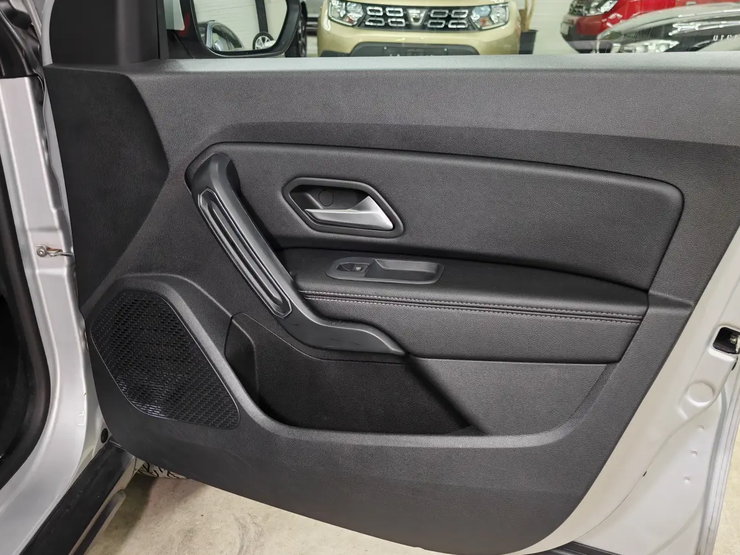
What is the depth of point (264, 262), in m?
0.814
